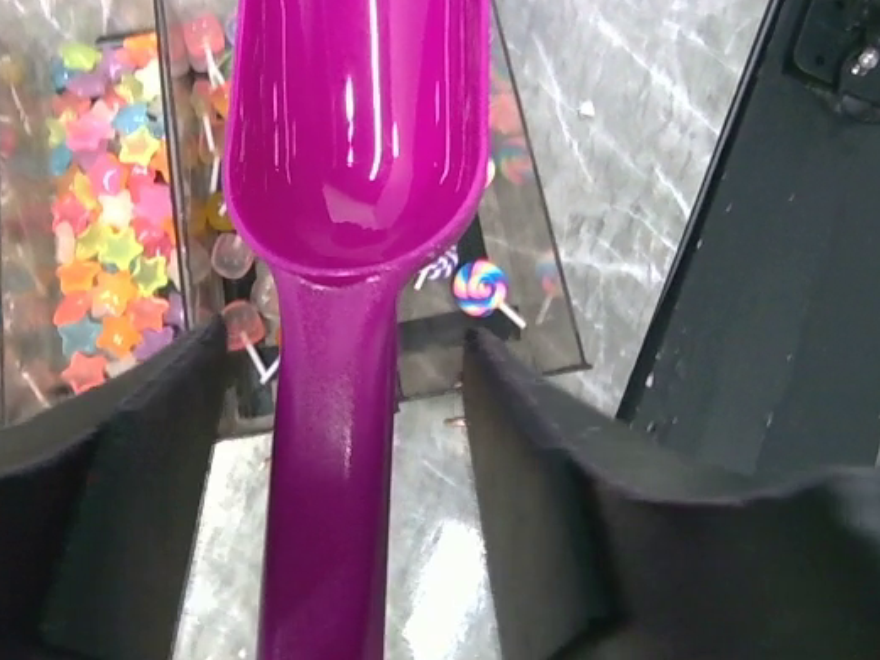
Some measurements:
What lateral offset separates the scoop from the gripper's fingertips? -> 0.1 inches right
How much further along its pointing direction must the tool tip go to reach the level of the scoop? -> 2.0 inches
